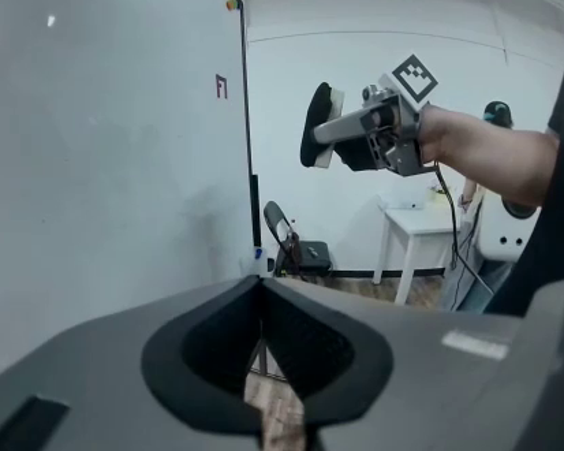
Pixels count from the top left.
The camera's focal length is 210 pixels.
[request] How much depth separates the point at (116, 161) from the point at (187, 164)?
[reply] 142 millimeters.
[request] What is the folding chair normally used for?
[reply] It is normally used for sitting on.
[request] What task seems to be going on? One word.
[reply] Erasing
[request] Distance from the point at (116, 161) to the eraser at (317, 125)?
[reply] 274 millimeters.
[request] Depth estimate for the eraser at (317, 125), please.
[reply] 248 millimeters.
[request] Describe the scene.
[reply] A room with pale walls has a large whiteboard on the left, with a dark gripper in the foreground. On the right, a person's arm is next to a handheld gripper device that holds a black and white eraser and has a square marker on it. A dark folding chair and a white table stand in the background.
